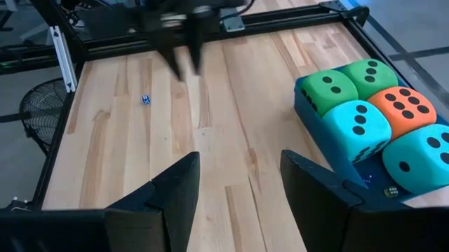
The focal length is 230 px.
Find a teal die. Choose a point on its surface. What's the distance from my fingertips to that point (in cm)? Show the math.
Where the fingertips would meet: at (245, 163), depth ~ 10.9 cm
Teal die: at (356, 122), depth ~ 35.2 cm
Forward = object depth - fingertip depth = 35.2 - 10.9 = 24.3 cm
Right of the fingertips ~ 19.5 cm
Down from the fingertips ~ -2.2 cm
Total distance = sqrt(forward**2 + right**2 + down**2) = sqrt(24.3**2 + 19.5**2 + (-2.2)**2) = 31.2 cm
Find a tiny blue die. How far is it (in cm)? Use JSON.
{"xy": [145, 98], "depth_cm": 52.0}
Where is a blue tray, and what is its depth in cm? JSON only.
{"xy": [367, 173], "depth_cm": 38.0}
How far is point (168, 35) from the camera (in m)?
0.253
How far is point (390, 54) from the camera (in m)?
1.749
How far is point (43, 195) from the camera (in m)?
0.402
